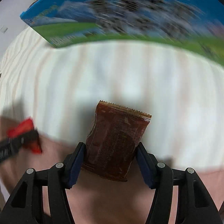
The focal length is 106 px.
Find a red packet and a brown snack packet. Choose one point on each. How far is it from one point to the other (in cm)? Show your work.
Red packet: pixel (26, 125), depth ≈ 12.9 cm
Brown snack packet: pixel (117, 138), depth ≈ 9.5 cm
Gap across the image ≈ 13.9 cm
Depth gap = 12.9 − 9.5 = 3.4 cm
Total distance = √(gap across the image² + depth gap²) = √(13.9² + 3.4²) = 14.3 cm
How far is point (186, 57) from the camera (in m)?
0.091
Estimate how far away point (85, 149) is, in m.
0.102
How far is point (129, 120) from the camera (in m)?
0.092
